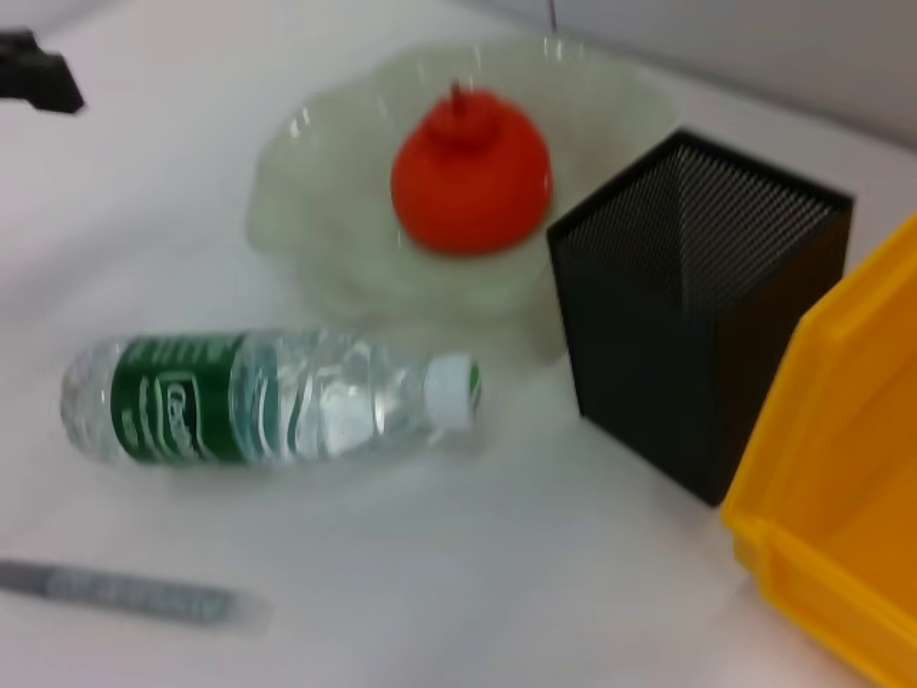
Of the right or left border of the picture, which does the pen holder at x=692, y=264 sit away from?
Answer:
Left
If the robot turned its wrist camera as little as possible so that the bottle at x=255, y=397 ended up dead centre, would it turn right or left?
Answer:
Left
